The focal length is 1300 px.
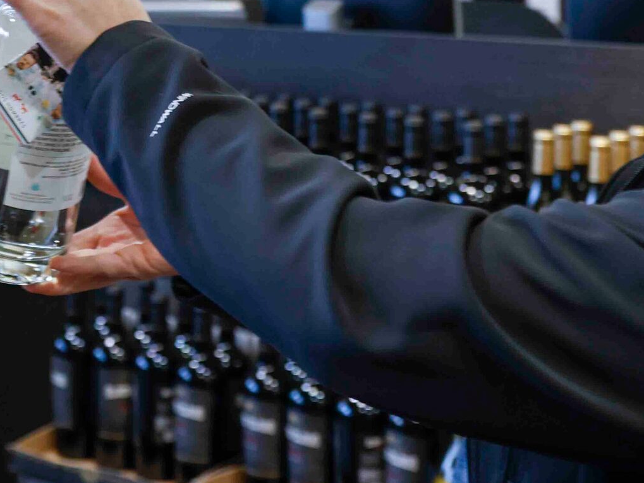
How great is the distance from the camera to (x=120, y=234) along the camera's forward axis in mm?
1283

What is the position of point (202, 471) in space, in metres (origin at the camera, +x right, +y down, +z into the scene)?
(-0.22, 0.41, 2.37)

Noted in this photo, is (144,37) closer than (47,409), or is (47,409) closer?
(144,37)

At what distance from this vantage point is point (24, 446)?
252 centimetres

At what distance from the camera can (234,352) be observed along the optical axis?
7.92 ft

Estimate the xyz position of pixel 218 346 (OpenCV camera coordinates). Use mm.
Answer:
(-191, 191, 2407)

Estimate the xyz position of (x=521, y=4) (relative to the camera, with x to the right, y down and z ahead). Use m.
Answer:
(0.72, -0.86, 4.74)

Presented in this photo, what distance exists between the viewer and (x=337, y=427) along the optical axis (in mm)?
2155

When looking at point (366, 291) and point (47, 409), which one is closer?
point (366, 291)

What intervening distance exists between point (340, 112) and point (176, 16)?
84 centimetres

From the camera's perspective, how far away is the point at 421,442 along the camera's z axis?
2.06m

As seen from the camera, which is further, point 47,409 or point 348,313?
point 47,409

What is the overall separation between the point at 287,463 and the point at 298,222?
1462 mm

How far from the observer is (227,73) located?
2822 millimetres

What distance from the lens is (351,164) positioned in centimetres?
243

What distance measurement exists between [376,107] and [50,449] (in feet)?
2.99

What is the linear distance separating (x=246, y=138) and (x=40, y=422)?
2.45 metres

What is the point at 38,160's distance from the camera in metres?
1.05

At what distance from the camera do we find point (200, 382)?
7.53 ft

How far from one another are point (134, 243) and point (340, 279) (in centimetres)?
48

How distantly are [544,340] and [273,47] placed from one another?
78.9 inches
